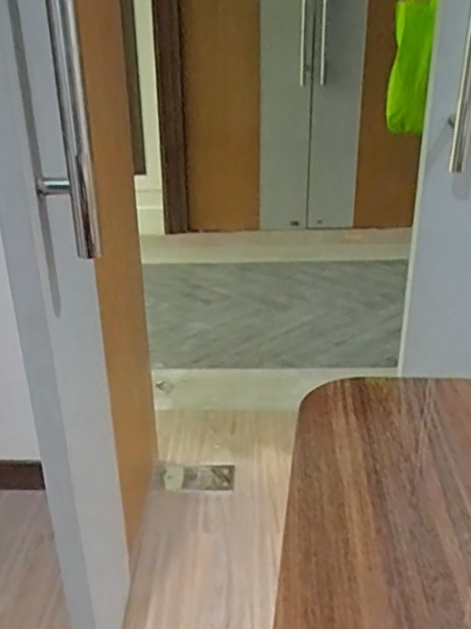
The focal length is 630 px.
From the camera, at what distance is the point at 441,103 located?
54.59 inches

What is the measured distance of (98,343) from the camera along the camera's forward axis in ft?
3.79

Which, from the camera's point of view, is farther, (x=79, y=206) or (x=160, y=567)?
(x=160, y=567)

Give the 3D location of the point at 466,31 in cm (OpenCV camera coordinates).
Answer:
(46.7, -57.1, 130.7)

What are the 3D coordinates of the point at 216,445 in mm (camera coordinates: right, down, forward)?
(-63, 432, 2066)

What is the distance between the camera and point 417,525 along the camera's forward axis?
0.61 m

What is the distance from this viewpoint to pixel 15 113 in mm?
764

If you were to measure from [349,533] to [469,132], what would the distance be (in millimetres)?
1091

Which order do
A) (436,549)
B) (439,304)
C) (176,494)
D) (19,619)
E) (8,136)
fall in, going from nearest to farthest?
(436,549)
(8,136)
(19,619)
(439,304)
(176,494)

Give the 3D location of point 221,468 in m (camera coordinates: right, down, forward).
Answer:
(-0.043, 0.478, 1.939)

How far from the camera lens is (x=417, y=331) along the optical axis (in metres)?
1.66

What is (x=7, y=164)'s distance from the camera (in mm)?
834

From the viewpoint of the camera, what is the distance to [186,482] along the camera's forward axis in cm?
190.7

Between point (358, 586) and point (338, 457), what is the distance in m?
0.18

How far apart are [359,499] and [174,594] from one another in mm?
1016

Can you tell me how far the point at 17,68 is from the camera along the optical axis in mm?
749

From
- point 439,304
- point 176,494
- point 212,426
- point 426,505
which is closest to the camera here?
point 426,505

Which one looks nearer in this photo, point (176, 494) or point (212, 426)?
point (176, 494)

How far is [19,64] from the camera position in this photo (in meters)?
0.74

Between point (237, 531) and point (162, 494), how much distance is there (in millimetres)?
287

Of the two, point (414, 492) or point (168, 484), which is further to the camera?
point (168, 484)

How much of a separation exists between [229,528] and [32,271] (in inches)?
40.94

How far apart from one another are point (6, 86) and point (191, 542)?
4.161 ft
